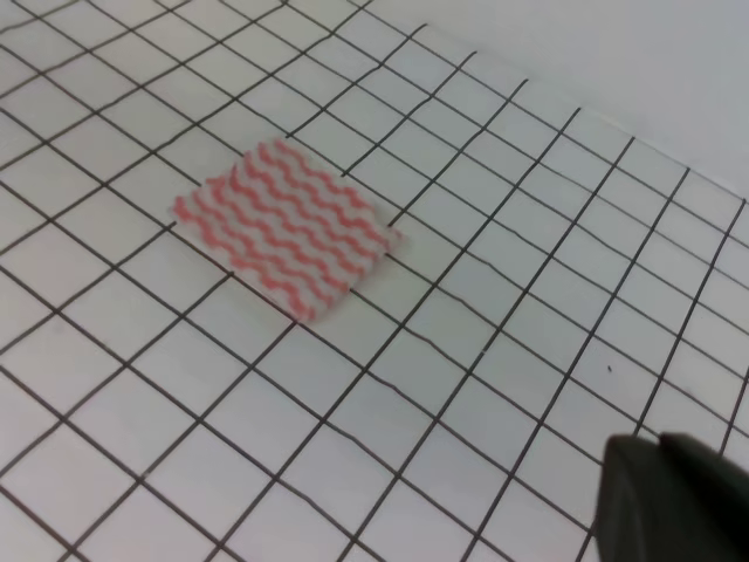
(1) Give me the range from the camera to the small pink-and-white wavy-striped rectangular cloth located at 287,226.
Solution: ~41.9 centimeters
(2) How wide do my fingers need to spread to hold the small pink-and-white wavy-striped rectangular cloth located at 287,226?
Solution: ~10.6 centimeters
